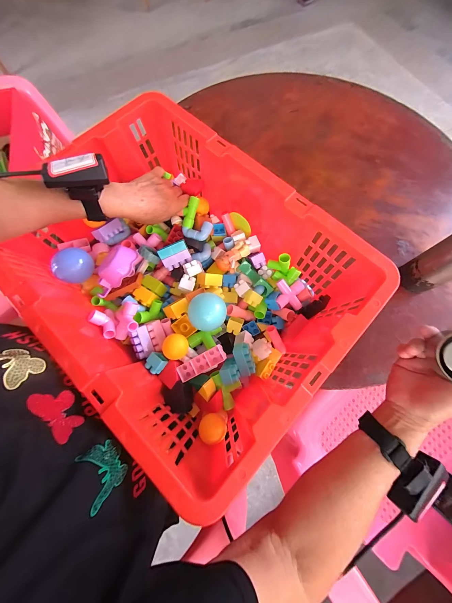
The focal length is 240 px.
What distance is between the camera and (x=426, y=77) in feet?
4.025

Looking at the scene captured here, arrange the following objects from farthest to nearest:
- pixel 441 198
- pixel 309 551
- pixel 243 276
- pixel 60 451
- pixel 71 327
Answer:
pixel 441 198 > pixel 243 276 > pixel 71 327 > pixel 309 551 > pixel 60 451

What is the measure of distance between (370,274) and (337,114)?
0.529 metres

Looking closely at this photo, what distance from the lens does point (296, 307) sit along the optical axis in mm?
399

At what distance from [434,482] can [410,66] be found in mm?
2057

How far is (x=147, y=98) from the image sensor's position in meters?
0.356

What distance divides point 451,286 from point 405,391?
287mm

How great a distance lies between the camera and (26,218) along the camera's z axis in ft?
1.008

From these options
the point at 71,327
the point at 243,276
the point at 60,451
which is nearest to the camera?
the point at 60,451

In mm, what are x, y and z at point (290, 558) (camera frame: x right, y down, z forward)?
(65, 249, 250)

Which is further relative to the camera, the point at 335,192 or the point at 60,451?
the point at 335,192

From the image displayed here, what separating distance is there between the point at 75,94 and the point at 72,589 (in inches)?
78.09

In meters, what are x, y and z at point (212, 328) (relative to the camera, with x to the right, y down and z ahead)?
(-0.018, 0.038, 0.366)

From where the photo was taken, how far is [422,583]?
517mm

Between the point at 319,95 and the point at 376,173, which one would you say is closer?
the point at 376,173

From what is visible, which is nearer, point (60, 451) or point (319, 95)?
point (60, 451)

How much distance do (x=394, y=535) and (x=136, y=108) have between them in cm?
91.7

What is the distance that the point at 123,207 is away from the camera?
0.351 m

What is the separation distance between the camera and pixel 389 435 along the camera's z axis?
28.7cm

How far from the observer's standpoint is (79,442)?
0.237 metres

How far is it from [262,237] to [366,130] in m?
0.436

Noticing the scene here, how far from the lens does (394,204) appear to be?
0.490 meters

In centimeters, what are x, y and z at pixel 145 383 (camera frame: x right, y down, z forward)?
(-10.5, 10.6, 33.7)
